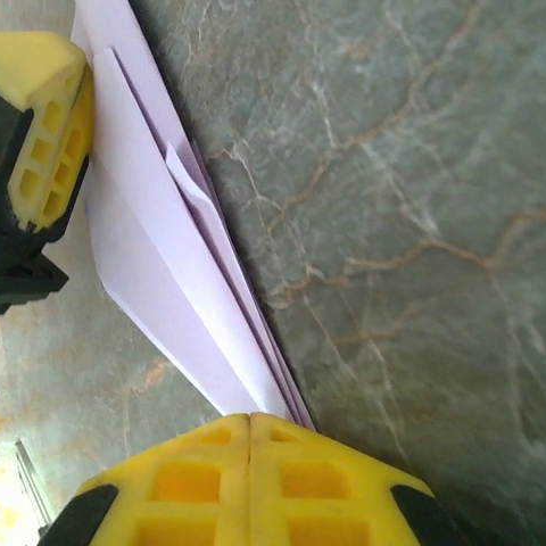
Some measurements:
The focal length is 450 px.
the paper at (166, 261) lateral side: Left.
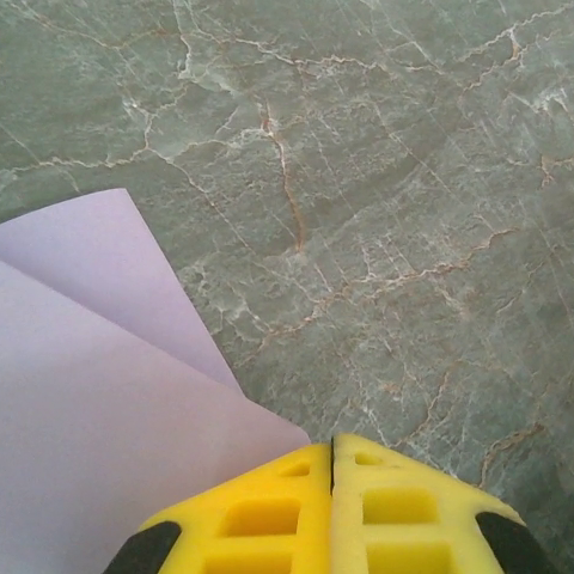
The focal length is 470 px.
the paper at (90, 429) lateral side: Left.
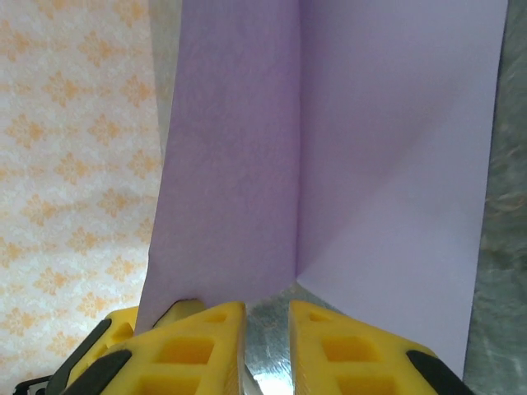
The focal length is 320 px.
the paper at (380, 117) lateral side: Right.
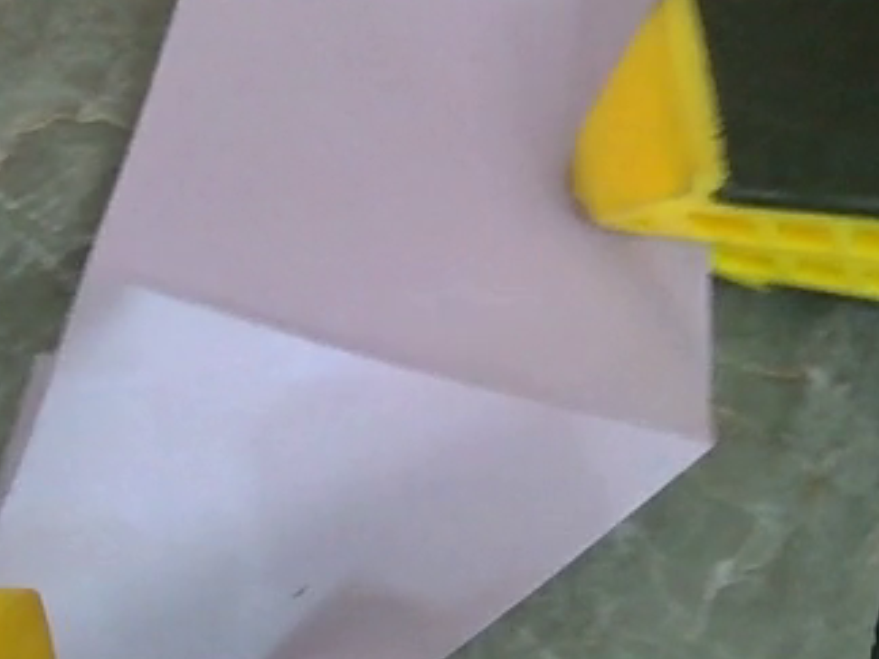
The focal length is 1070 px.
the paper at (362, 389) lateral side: Left.
